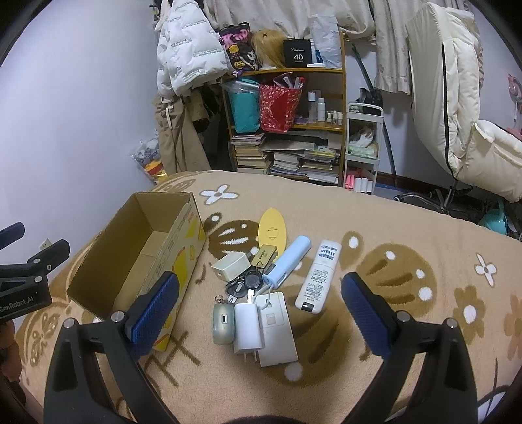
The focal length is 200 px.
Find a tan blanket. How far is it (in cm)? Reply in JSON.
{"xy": [426, 245], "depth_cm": 31.1}
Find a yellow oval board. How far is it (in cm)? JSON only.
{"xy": [272, 228], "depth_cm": 40.1}
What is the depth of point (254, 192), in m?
0.520
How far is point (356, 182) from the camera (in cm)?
109.3
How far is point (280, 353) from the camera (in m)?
0.215
